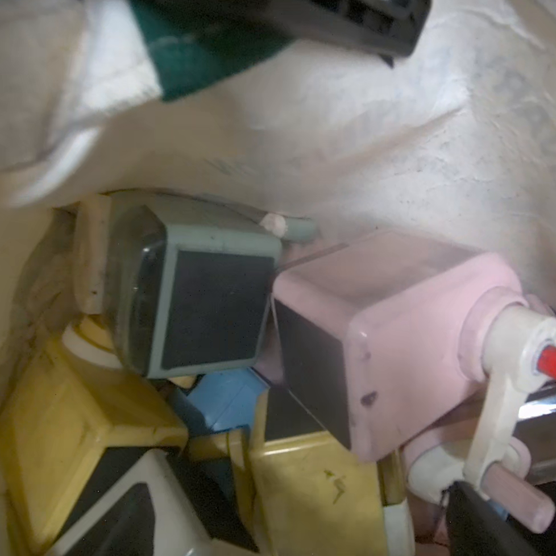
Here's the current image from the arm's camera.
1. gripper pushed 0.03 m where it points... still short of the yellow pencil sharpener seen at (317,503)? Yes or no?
Yes
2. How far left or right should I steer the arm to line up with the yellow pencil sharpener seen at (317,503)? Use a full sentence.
The side offset from the fingertips to the yellow pencil sharpener seen at (317,503) works out to 0.007 m right.
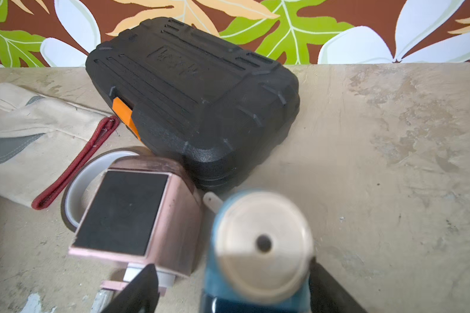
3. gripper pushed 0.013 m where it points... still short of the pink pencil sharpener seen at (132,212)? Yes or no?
Yes
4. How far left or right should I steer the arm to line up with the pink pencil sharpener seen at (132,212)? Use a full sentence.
The side offset from the fingertips to the pink pencil sharpener seen at (132,212) works out to 0.057 m left.
